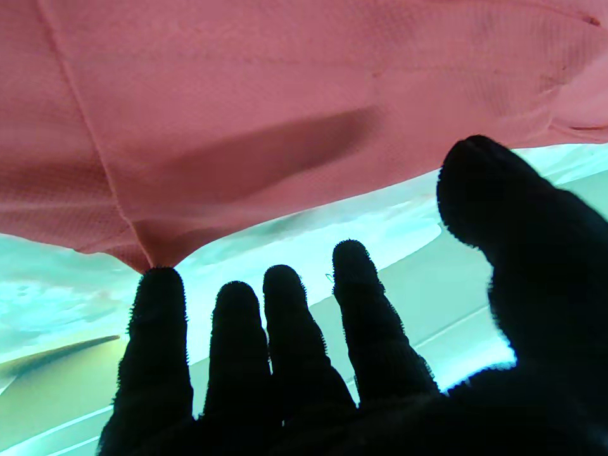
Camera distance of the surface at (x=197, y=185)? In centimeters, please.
12.9 cm.
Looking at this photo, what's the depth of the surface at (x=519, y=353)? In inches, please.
2.4 in.
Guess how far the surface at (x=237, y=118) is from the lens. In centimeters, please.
10.6 cm.
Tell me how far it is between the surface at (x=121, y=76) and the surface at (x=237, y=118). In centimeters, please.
3.4 cm.
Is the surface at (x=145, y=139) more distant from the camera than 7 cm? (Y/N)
Y.
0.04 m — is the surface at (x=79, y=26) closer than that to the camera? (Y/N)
N.
